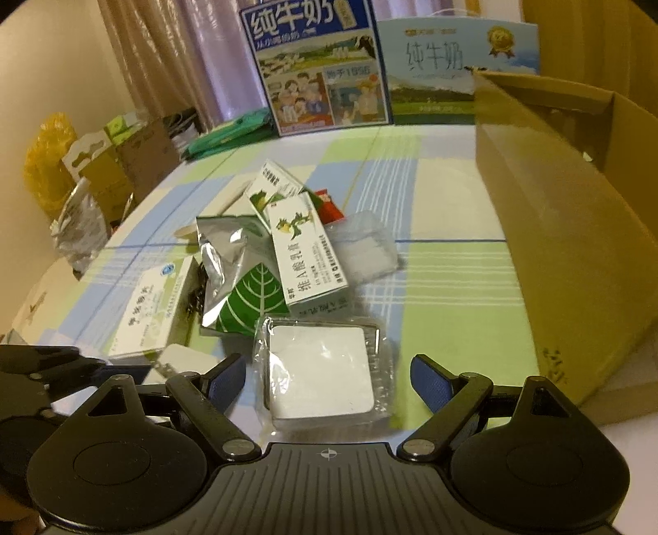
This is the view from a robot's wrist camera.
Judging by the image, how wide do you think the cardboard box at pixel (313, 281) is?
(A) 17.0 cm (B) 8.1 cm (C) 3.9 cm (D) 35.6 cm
C
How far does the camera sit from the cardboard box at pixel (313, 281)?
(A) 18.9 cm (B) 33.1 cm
A
